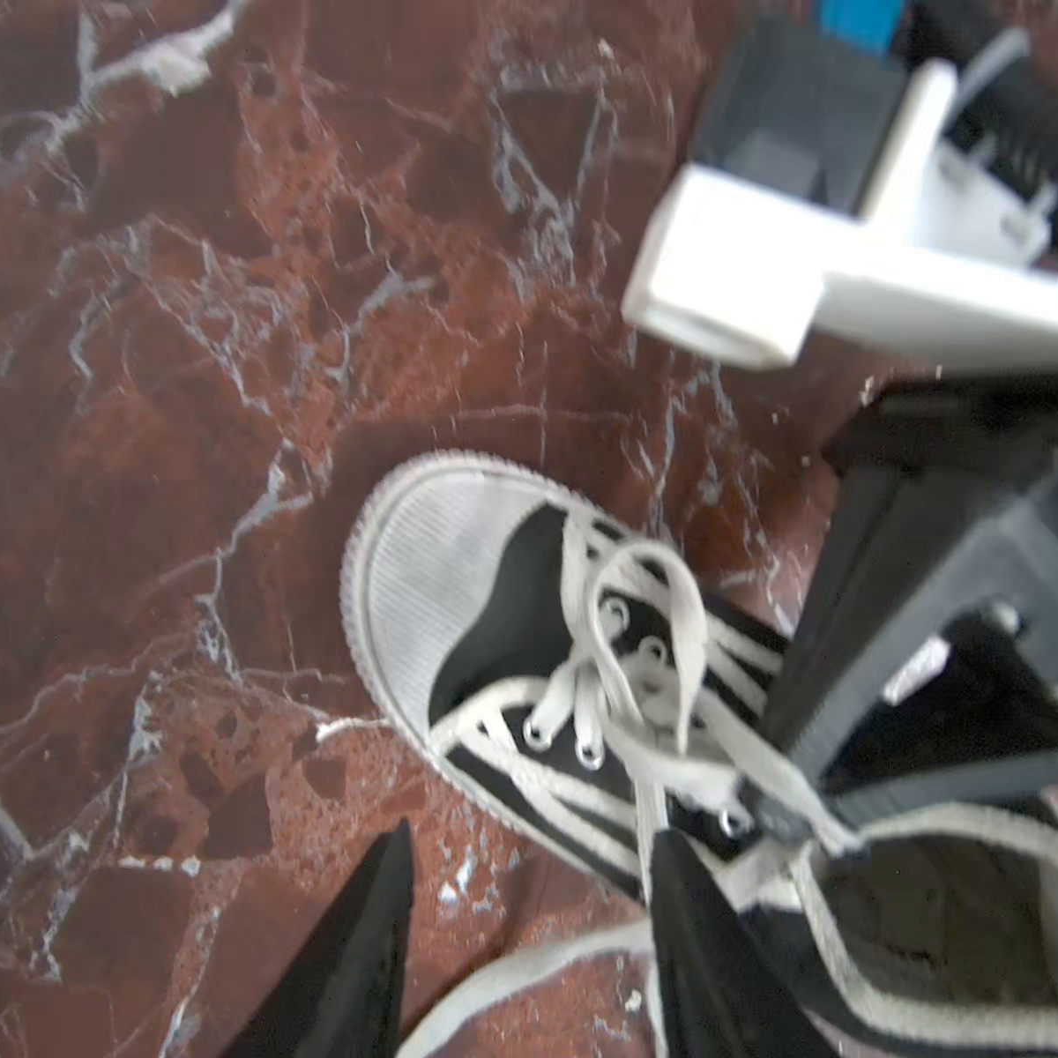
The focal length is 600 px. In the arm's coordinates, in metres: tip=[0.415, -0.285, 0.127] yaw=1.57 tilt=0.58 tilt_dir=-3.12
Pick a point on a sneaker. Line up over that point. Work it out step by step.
Sneaker: at (554, 663)
Spot straight below the gripper: (527, 748)
Gap right in the picture: about 0.008 m
Gap up in the picture: about 0.023 m
Picture right, in the arm's axes = (cos(yaw), sin(yaw)) = (cos(1.57), sin(1.57)) = (0.001, 1.000)
Picture up, in the arm's axes = (-sin(yaw), cos(yaw)) = (-1.000, 0.001)
Move = gap right * picture right + gap up * picture up = 0.008 * (0.001, 1.000) + 0.023 * (-1.000, 0.001) = (-0.023, 0.008) m
Goal = tip + move = (0.415, -0.285) + (-0.023, 0.008) = (0.392, -0.277) m
Distance to move = sqrt((-0.023)^2 + 0.008^2) = 0.024 m
Already lined up (within 0.02 m)? 0.024 >= 0.02, so no
